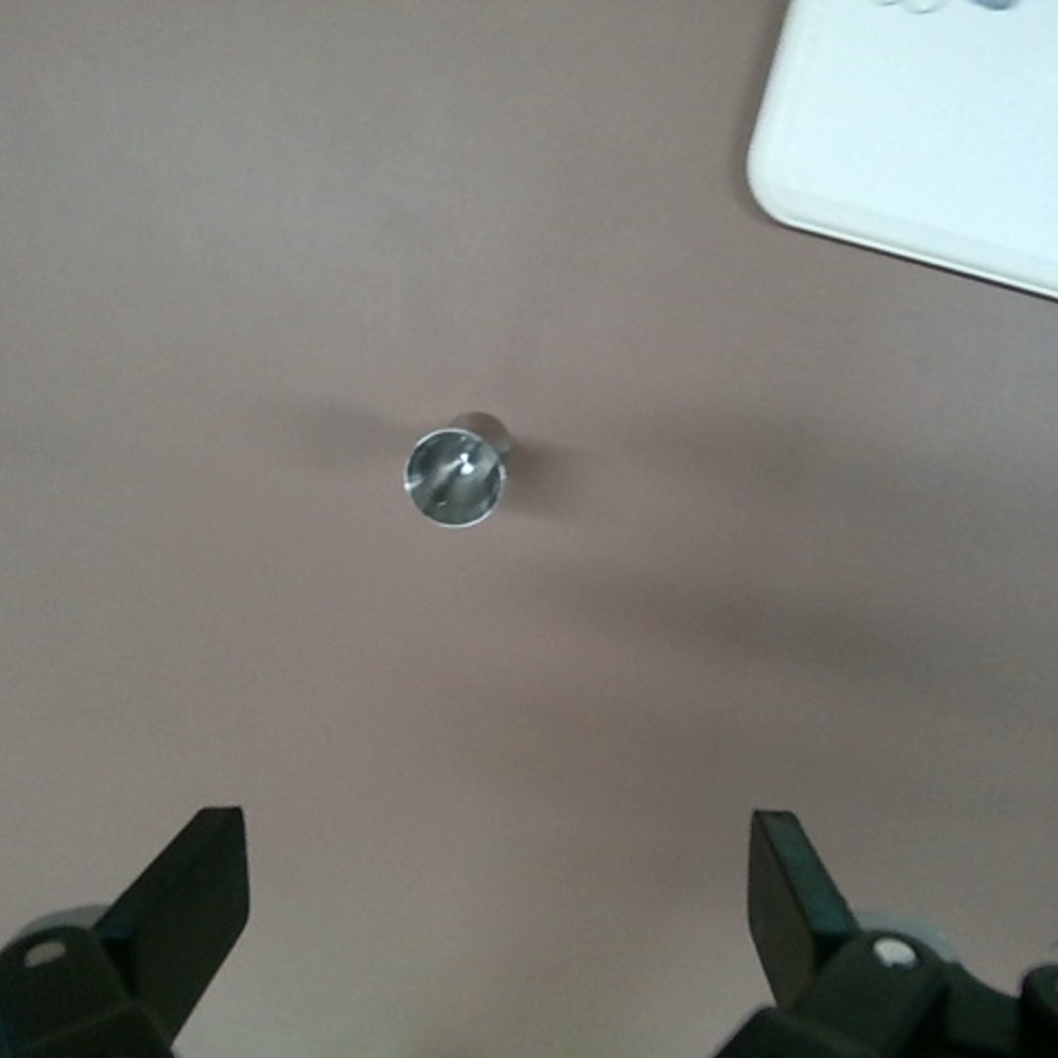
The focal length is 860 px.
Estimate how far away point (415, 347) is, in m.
0.505
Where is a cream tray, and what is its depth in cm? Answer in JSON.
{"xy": [1008, 142], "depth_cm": 47.2}
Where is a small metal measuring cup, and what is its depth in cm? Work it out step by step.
Pixel: (455, 477)
Opposite edges: (406, 462), (506, 475)
Size in the image = √((506 − 406)² + (475 − 462)²) = 101 px
True size ≈ 4.9 cm
Depth = focal length × true size / size in the image = 860 × 4.9 / 101 = 41.7 cm
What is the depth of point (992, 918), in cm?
60.3
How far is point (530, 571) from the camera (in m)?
0.540
